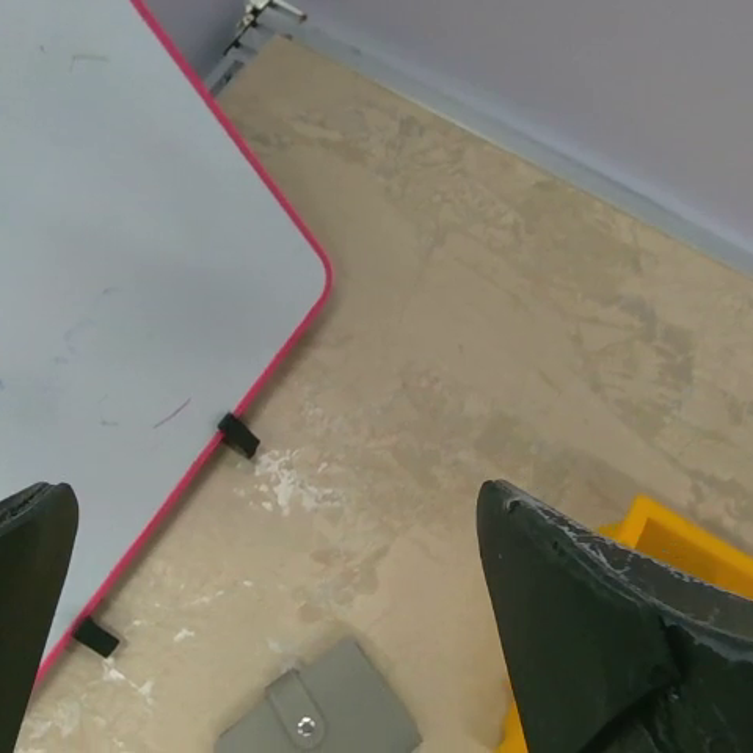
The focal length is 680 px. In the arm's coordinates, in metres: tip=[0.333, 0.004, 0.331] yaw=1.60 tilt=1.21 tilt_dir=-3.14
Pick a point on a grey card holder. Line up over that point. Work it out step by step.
Grey card holder: pixel (333, 709)
Where the gripper would land: (258, 599)
Error right in the image ≈ 0.047 m
Error up in the image ≈ -0.064 m
Image right, in the arm's axes = (cos(yaw), sin(yaw)) = (cos(1.60), sin(1.60)) = (-0.029, 1.000)
Image up, in the arm's axes = (-sin(yaw), cos(yaw)) = (-1.000, -0.029)
Move = error right × image right + error up × image up = 0.047 × (-0.029, 1.000) + (-0.064) × (-1.000, -0.029) = (0.063, 0.049) m
Target = tip + move = (0.333, 0.004) + (0.063, 0.049) = (0.396, 0.053) m
Distance to move = √(0.063² + 0.049²) = 0.080 m
Lined up before the move (within 0.02 m)? 0.080 ≥ 0.02, so no
